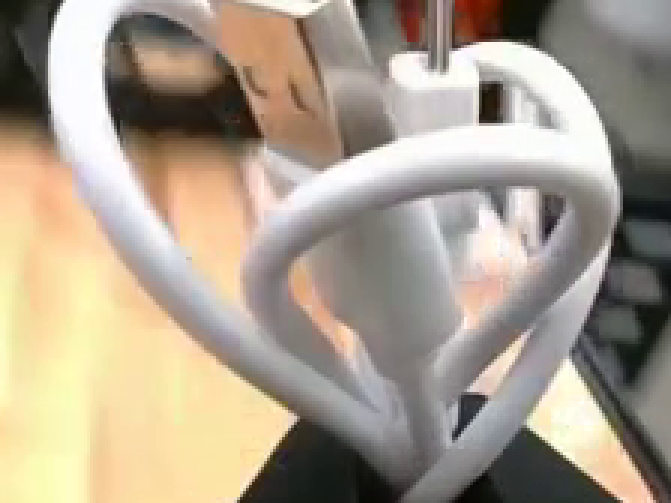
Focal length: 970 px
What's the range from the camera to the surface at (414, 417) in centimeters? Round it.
9
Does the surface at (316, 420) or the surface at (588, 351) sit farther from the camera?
surface at (588, 351)
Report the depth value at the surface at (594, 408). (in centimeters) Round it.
55
